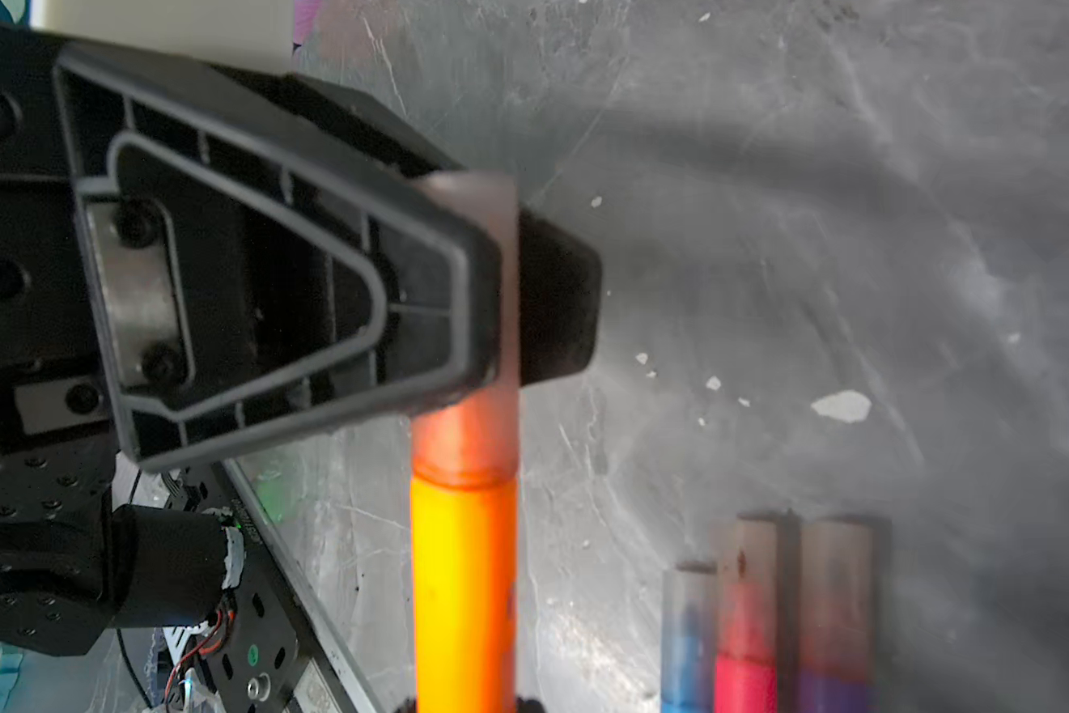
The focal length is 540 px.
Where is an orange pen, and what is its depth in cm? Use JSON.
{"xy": [460, 596], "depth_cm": 6.6}
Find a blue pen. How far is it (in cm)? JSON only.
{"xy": [687, 589], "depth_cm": 16.4}
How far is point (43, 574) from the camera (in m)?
0.237
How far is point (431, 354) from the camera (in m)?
0.061
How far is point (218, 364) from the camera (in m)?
0.097
